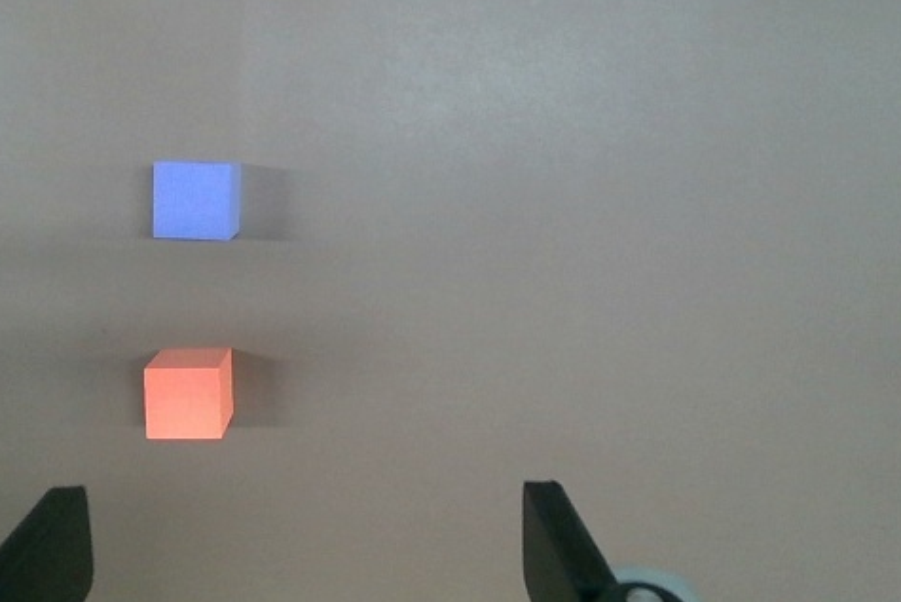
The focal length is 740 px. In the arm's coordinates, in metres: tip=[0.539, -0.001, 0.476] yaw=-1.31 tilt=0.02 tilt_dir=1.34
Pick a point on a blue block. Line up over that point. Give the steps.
Blue block: pixel (196, 196)
Going straight down, the gripper lands at: (349, 239)
Gap right in the picture ~ -0.118 m
Gap up in the picture ~ 0.043 m
Picture right, in the arm's axes = (cos(yaw), sin(yaw)) = (cos(-1.31), sin(-1.31)) = (0.258, -0.966)
Picture up, in the arm's axes = (-sin(yaw), cos(yaw)) = (0.966, 0.258)
Move = gap right * picture right + gap up * picture up = -0.118 * (0.258, -0.966) + 0.043 * (0.966, 0.258) = (0.011, 0.125) m
New position = tip + move = (0.539, -0.001) + (0.011, 0.125) = (0.550, 0.124) m
Distance to move = sqrt(0.011**2 + 0.125**2) = 0.125 m
Lined up to begin with (within 0.02 m)? 0.125 >= 0.02, so no
